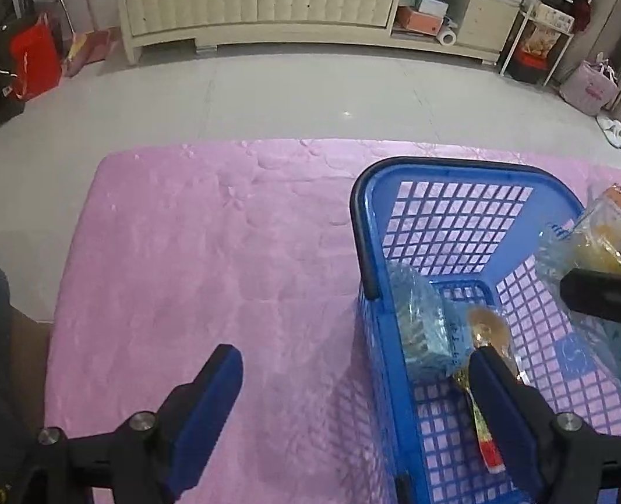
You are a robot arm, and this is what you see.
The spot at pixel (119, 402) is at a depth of 23.8 cm.
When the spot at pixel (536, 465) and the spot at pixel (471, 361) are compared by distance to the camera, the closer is the spot at pixel (536, 465).
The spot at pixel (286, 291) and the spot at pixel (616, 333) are 24.1 cm apart.
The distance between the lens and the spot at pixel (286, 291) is 29.7 cm.
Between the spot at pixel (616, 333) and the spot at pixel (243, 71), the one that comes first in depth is the spot at pixel (616, 333).
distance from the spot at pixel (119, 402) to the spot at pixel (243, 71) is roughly 125.2 cm
